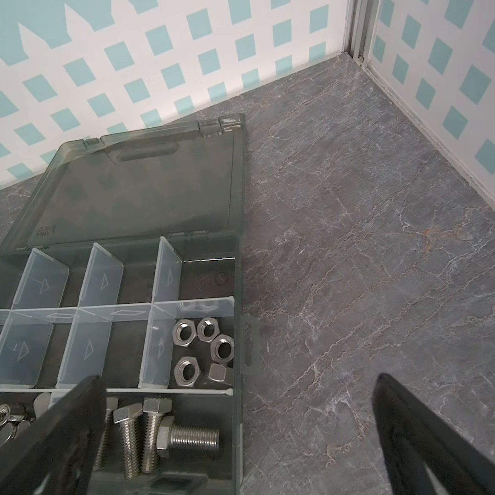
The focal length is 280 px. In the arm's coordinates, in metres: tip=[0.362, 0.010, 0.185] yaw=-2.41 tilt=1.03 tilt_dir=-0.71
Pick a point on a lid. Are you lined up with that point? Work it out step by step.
Lid: pixel (156, 181)
Spot straight below the gripper: (276, 408)
Error right in the picture ≈ -0.145 m
Error up in the picture ≈ 0.256 m
Picture right, in the arm's axes = (cos(yaw), sin(yaw)) = (cos(-2.41), sin(-2.41)) = (-0.744, -0.668)
Picture up, in the arm's axes = (-sin(yaw), cos(yaw)) = (0.668, -0.744)
Move = error right × picture right + error up × picture up = -0.145 × (-0.744, -0.668) + 0.256 × (0.668, -0.744) = (0.279, -0.094) m
Target = tip + move = (0.362, 0.010) + (0.279, -0.094) = (0.641, -0.084) m
Distance to move = √(0.279² + (-0.094)²) = 0.294 m
Lined up (within 0.02 m)? 0.294 ≥ 0.02, so no
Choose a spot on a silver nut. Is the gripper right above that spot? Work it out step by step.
Silver nut: pixel (208, 331)
Spot straight below the gripper: (276, 408)
Error right in the picture ≈ -0.062 m
Error up in the picture ≈ 0.063 m
Picture right, in the arm's axes = (cos(yaw), sin(yaw)) = (cos(-2.41), sin(-2.41)) = (-0.744, -0.668)
Picture up, in the arm's axes = (-sin(yaw), cos(yaw)) = (0.668, -0.744)
Move = error right × picture right + error up × picture up = -0.062 × (-0.744, -0.668) + 0.063 × (0.668, -0.744) = (0.088, -0.005) m
Target = tip + move = (0.362, 0.010) + (0.088, -0.005) = (0.450, 0.005) m
Distance to move = √(0.088² + (-0.005)²) = 0.088 m
Lined up (within 0.02 m)? 0.088 ≥ 0.02, so no
